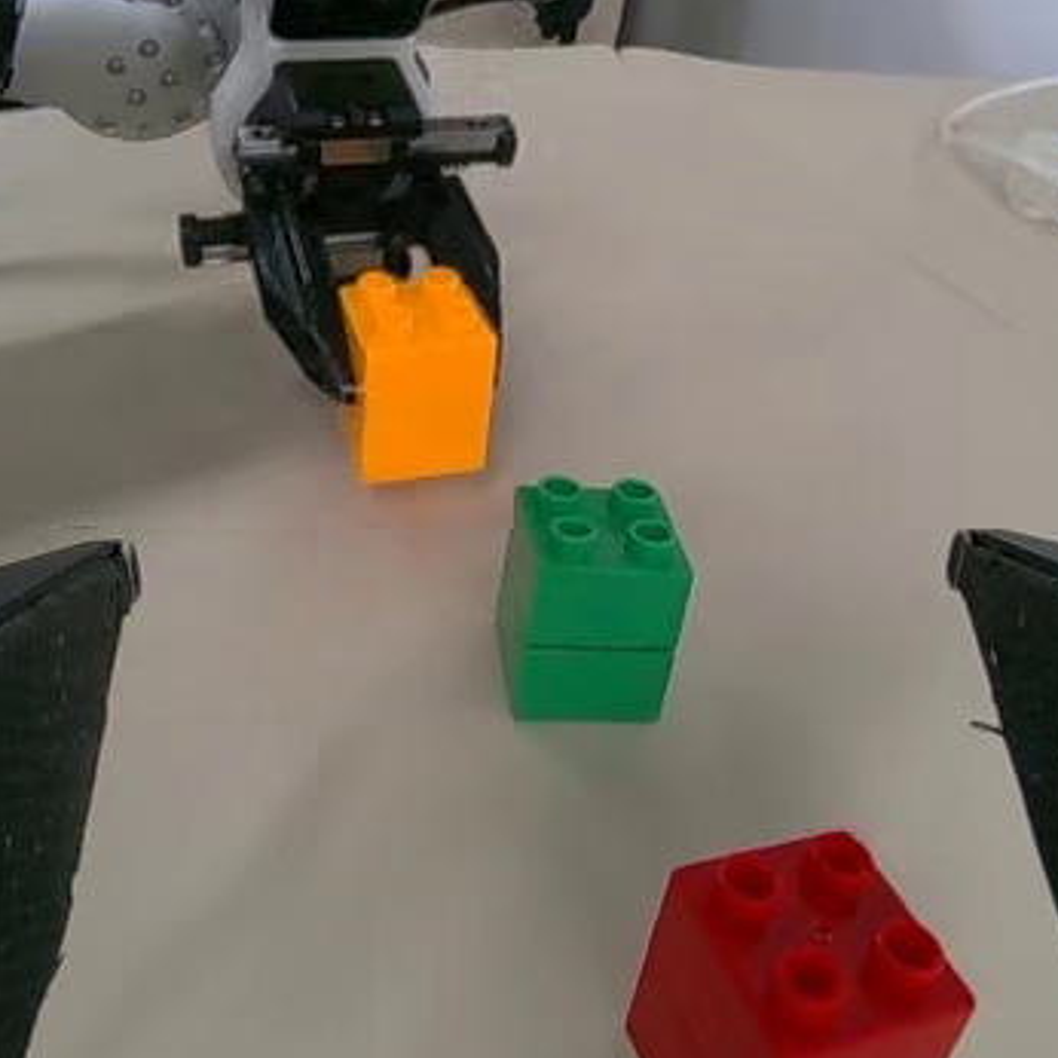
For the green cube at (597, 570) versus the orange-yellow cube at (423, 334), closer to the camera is the green cube.
